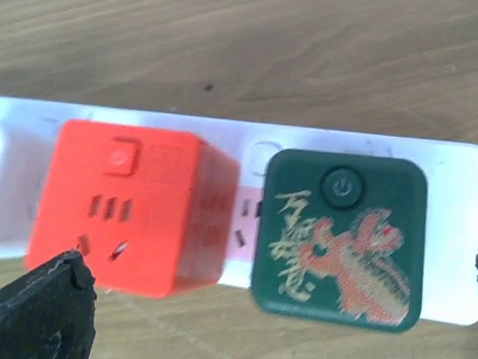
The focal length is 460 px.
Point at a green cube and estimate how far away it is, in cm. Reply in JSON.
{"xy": [341, 239], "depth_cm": 15.0}
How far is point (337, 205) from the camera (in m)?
0.153
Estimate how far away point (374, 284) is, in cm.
14.4
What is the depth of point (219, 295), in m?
0.238
